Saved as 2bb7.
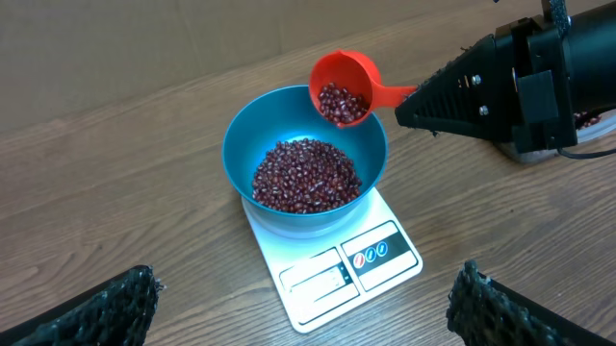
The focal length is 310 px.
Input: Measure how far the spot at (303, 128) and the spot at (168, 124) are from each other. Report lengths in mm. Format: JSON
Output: {"answer_mm": 227}
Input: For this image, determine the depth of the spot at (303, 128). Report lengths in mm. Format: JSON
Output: {"answer_mm": 395}
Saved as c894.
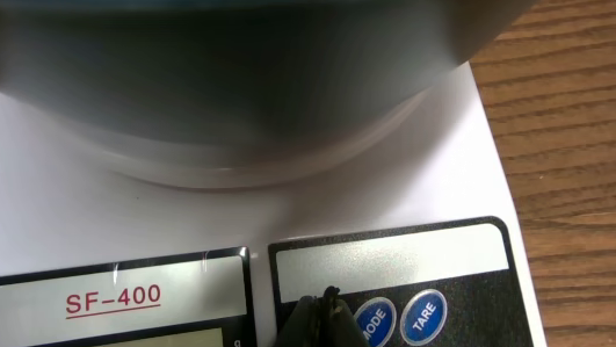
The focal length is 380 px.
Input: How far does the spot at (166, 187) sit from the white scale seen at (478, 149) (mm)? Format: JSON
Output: {"answer_mm": 92}
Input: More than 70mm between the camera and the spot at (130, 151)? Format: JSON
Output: {"answer": true}
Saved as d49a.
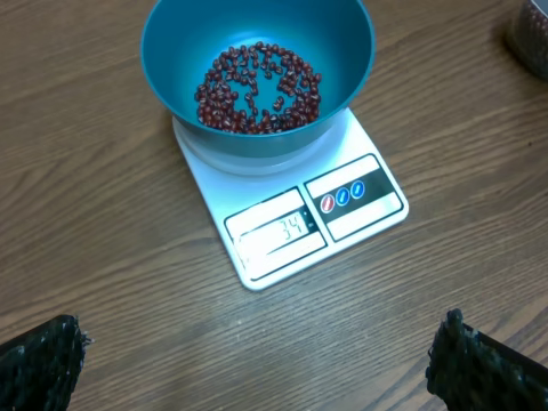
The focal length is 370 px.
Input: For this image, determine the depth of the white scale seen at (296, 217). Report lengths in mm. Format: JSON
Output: {"answer_mm": 301}
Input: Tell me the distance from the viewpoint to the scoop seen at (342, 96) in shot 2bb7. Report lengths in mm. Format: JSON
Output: {"answer_mm": 280}
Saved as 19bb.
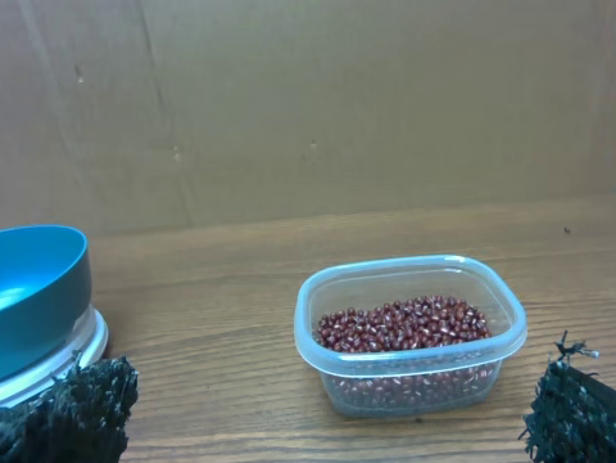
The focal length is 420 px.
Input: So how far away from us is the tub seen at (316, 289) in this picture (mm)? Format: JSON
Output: {"answer_mm": 334}
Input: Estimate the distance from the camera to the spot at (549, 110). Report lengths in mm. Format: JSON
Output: {"answer_mm": 557}
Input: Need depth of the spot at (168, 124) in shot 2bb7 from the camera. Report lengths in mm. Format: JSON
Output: {"answer_mm": 479}
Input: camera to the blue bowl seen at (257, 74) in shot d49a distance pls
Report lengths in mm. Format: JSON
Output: {"answer_mm": 327}
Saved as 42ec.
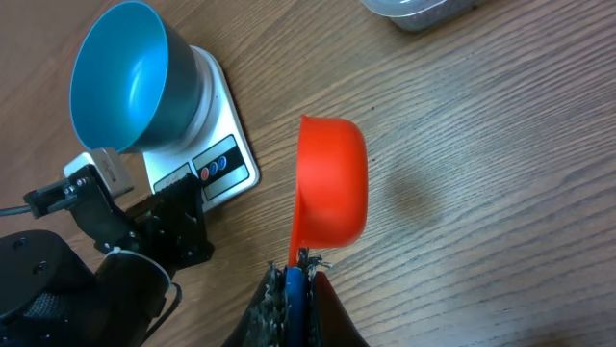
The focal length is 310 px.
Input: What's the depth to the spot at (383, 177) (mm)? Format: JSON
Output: {"answer_mm": 295}
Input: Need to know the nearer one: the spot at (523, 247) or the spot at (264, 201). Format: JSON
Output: {"answer": "spot at (523, 247)"}
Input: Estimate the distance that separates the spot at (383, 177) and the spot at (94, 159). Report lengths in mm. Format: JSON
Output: {"answer_mm": 245}
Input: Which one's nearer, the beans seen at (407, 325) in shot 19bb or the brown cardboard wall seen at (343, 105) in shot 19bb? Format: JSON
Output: {"answer": "beans"}
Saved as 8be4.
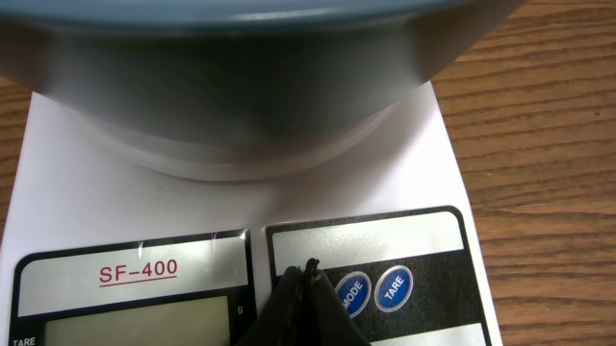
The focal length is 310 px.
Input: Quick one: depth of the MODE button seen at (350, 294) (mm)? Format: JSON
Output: {"answer_mm": 99}
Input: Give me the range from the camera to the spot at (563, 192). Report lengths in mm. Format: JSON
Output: {"answer_mm": 141}
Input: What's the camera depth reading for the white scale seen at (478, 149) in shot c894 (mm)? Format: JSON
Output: {"answer_mm": 114}
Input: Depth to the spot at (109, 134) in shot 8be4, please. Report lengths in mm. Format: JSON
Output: {"answer_mm": 101}
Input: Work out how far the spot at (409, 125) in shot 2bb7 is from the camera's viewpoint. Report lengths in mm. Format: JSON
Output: {"answer_mm": 243}
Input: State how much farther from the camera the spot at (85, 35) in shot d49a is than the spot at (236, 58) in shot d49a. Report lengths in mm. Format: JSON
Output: {"answer_mm": 69}
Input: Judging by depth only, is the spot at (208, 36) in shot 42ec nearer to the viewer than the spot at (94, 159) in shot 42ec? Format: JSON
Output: {"answer": false}
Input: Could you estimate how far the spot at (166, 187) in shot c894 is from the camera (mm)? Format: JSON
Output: {"answer_mm": 105}
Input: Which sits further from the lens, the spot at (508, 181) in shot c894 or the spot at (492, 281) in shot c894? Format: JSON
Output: {"answer": "spot at (508, 181) in shot c894"}
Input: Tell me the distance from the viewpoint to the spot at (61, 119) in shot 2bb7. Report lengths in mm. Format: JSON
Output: {"answer_mm": 492}
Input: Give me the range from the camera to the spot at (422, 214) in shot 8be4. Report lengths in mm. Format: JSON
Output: {"answer_mm": 108}
